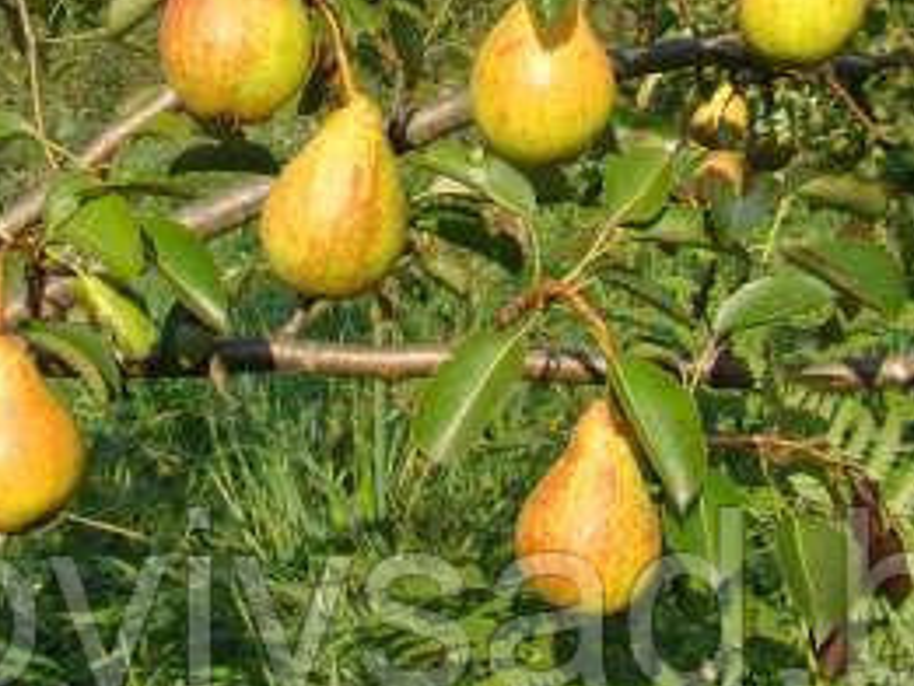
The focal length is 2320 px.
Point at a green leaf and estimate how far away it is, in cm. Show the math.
Location: (663, 425)
Edge pixels: (628, 355), (695, 498)
Size in the image = sqrt((695 - 628)**2 + (498 - 355)**2) = 158 px
Real size ~ 6.7 cm
Depth = focal length * real size / size in the image = 2320 * 6.7 / 158 = 98.4 cm
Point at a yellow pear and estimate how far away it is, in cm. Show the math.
Location: (8, 442)
Edge pixels: (1, 334), (12, 530)
Size in the image = sqrt((12 - 1)**2 + (530 - 334)**2) = 196 px
Real size ~ 9.0 cm
Depth = focal length * real size / size in the image = 2320 * 9.0 / 196 = 106.5 cm
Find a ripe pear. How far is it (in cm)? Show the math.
Location: (590, 523)
Edge pixels: (579, 607), (604, 400)
Size in the image = sqrt((604 - 579)**2 + (607 - 400)**2) = 209 px
Real size ~ 9.4 cm
Depth = focal length * real size / size in the image = 2320 * 9.4 / 209 = 104.3 cm
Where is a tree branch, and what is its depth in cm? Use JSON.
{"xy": [197, 215], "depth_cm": 119.0}
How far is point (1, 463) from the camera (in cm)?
105.8
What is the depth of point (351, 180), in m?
1.05
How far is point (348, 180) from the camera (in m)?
1.05
